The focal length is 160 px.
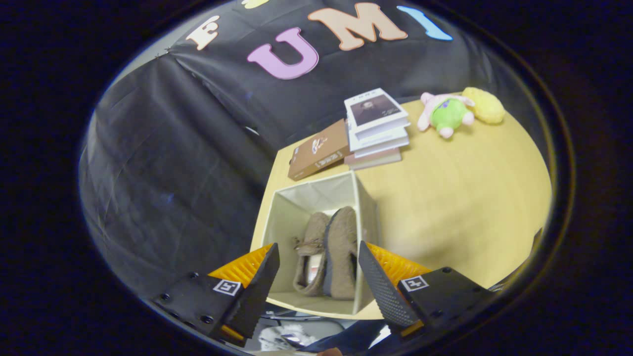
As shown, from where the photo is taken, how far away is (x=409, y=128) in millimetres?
492

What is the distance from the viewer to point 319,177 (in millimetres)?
574

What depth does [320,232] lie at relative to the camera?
0.355 meters

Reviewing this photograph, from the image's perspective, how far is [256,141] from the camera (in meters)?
0.962

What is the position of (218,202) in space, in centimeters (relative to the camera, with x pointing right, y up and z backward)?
(-48.8, -10.3, -66.2)

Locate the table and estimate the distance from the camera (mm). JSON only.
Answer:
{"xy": [460, 197], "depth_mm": 274}

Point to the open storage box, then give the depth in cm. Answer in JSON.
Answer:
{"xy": [292, 207], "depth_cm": 42.4}

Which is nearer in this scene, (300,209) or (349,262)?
(349,262)

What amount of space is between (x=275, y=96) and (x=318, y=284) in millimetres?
968

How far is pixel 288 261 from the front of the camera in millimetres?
336

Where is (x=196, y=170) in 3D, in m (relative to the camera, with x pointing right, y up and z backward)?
(-0.578, 0.071, -0.590)

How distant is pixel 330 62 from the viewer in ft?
1.894

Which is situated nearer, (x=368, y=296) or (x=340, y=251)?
(x=368, y=296)

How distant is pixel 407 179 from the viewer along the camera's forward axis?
0.388 m

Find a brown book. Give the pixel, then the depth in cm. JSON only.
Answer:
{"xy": [316, 153], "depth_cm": 57.6}

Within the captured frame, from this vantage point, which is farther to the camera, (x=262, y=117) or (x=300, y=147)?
(x=262, y=117)

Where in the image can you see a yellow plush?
[484,105]

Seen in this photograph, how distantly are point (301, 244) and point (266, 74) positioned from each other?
92.3 centimetres

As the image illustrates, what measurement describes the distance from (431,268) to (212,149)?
1.006 metres

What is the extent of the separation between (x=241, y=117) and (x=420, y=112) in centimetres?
98.1

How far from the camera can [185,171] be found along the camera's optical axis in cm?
53.4

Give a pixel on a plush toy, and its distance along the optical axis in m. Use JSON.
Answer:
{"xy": [447, 116], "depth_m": 0.314}
